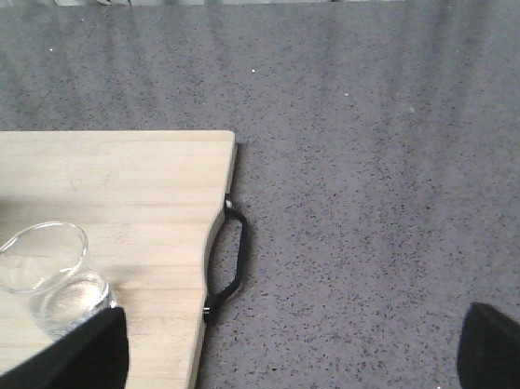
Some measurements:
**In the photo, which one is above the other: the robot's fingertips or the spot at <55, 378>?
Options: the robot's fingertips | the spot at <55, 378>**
the robot's fingertips

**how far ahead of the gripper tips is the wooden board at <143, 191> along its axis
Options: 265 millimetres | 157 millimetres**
265 millimetres

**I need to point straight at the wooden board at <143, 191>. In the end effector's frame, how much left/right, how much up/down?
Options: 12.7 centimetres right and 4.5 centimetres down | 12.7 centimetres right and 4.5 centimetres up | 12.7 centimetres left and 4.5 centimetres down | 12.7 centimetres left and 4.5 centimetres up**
12.7 centimetres left and 4.5 centimetres down

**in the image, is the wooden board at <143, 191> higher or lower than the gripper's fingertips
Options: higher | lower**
higher

